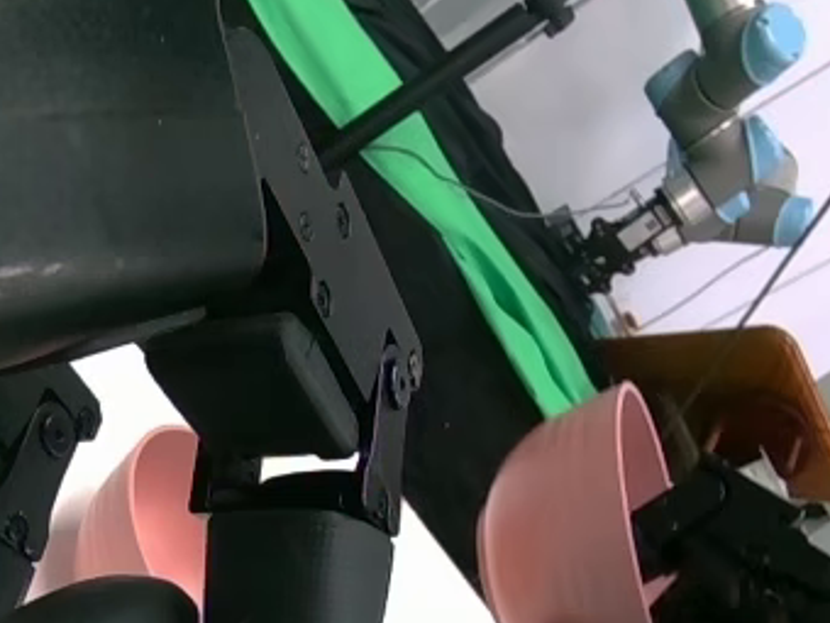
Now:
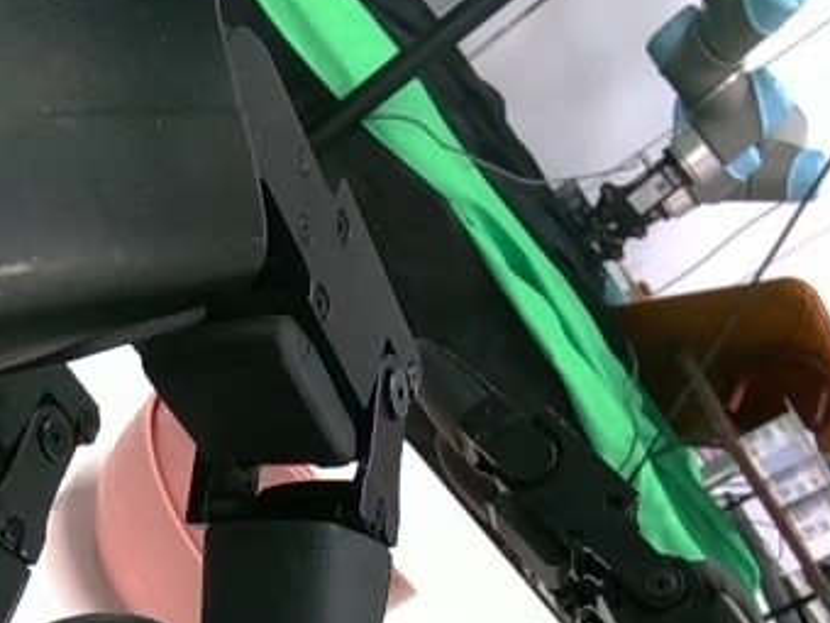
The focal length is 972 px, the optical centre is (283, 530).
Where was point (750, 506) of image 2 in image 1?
hidden
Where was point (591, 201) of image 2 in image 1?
[583, 232]
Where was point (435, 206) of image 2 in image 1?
[428, 239]
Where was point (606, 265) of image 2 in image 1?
[594, 297]
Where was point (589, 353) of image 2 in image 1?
[570, 388]
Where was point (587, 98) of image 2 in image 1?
[583, 129]
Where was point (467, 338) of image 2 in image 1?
[452, 370]
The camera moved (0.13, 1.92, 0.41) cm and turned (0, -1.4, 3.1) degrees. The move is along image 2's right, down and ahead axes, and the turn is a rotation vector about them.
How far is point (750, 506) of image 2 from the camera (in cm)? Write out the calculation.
Same point in image 1: hidden, so can't triangulate
Estimated depth ~ 125.9 cm
